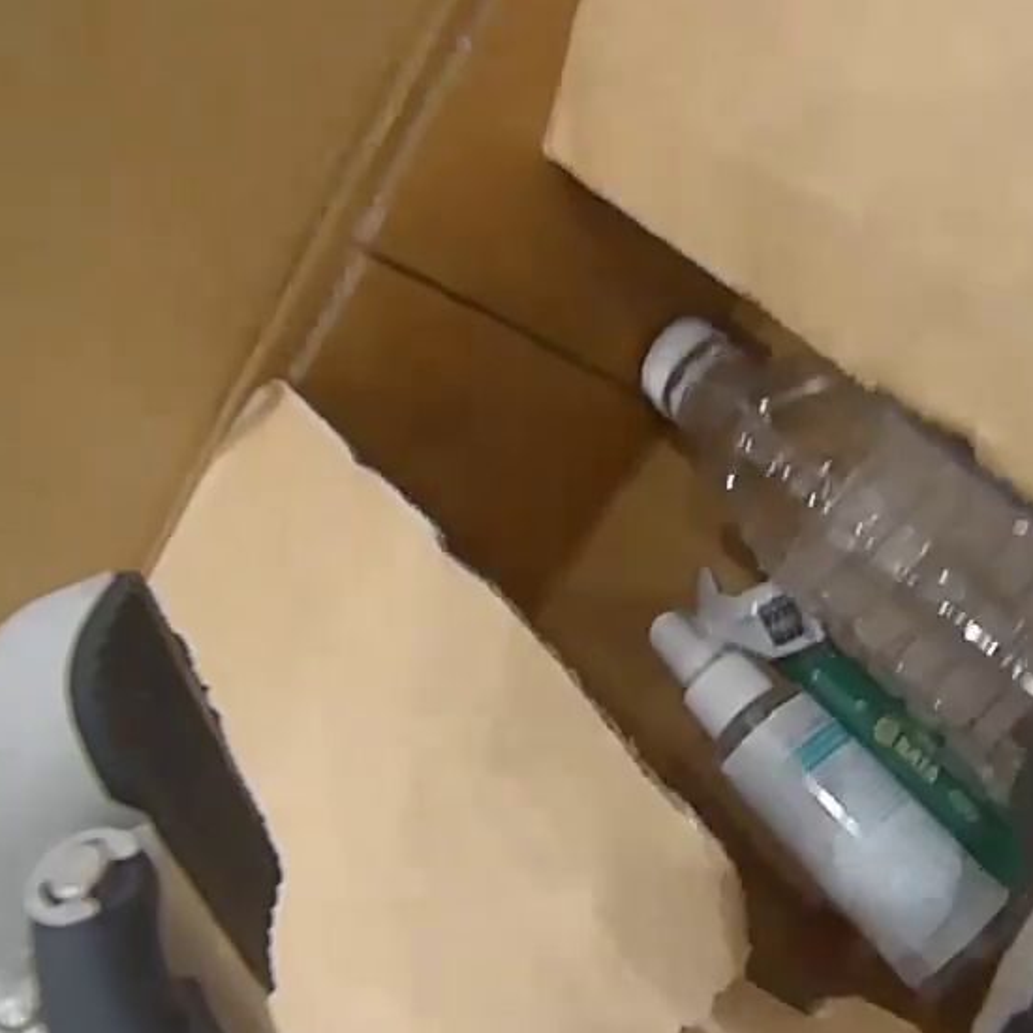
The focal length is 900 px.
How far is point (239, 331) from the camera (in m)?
0.195
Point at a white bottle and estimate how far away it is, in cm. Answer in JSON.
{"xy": [789, 759], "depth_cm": 25.8}
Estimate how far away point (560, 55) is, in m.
0.195
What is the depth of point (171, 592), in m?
0.213
